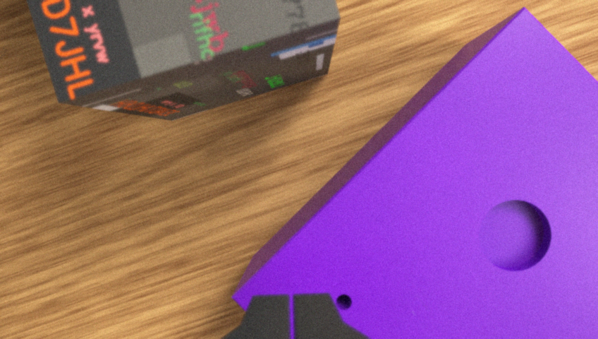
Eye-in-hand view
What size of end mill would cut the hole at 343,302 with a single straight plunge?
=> 4 millimetres
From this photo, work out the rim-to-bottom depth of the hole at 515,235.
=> 5 millimetres
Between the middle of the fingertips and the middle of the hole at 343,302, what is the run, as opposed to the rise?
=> 13 millimetres
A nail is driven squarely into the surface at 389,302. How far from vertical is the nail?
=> 0°
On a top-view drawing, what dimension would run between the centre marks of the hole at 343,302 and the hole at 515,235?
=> 47 millimetres
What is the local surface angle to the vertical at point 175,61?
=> 90°
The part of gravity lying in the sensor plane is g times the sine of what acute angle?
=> 3°
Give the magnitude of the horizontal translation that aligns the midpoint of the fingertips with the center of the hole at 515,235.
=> 58 millimetres
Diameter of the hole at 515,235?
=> 19 millimetres
